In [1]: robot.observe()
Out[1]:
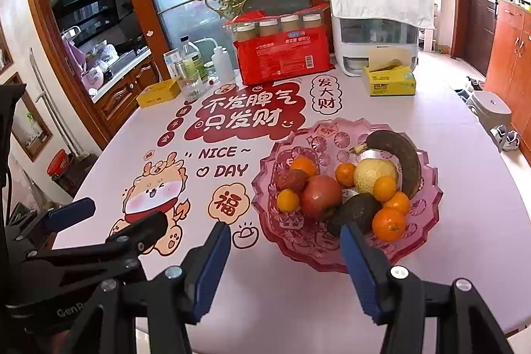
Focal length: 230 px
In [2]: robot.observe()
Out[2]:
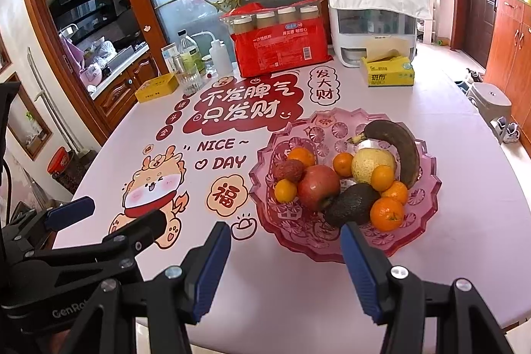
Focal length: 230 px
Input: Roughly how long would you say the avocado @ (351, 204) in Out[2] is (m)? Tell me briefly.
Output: Probably 0.08m.
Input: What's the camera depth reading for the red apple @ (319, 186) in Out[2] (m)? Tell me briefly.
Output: Estimated at 0.32m.
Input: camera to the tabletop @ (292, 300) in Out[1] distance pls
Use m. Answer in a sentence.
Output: The depth is 0.28m.
